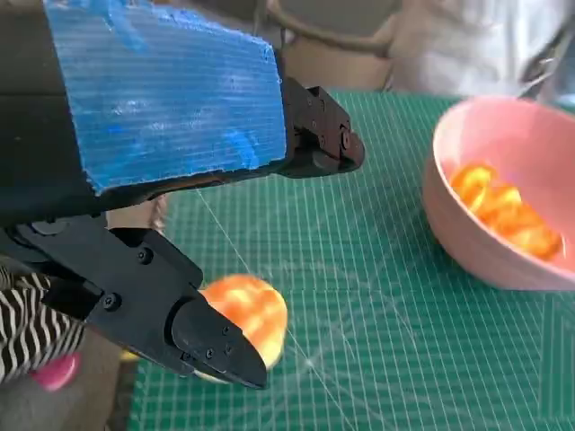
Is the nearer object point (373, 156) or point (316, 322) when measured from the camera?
point (316, 322)

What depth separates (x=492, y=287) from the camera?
12.45 inches

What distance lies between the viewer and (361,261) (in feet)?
1.04

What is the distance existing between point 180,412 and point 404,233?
0.24m

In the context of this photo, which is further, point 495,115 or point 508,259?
point 495,115

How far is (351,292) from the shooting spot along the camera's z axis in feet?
0.98

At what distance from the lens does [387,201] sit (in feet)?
1.18

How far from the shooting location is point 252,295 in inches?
9.28

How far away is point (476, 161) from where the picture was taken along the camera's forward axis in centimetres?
35.6

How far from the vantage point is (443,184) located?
25.7 centimetres

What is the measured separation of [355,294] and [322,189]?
4.41 inches

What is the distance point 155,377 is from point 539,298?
33.0 cm

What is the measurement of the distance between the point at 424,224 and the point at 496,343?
0.394 feet

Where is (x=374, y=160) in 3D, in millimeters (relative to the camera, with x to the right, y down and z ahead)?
(97, -64, 389)

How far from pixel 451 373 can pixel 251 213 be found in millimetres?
212

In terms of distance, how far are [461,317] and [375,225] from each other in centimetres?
10.8

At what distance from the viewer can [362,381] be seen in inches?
10.20

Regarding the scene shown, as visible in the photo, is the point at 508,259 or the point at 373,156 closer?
the point at 508,259

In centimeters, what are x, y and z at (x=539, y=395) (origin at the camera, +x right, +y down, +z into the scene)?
(19.4, 13.6, 26.8)

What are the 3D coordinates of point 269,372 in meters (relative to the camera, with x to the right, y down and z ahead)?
(-0.012, 0.112, 0.254)

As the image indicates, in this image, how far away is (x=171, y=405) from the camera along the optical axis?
23.5cm
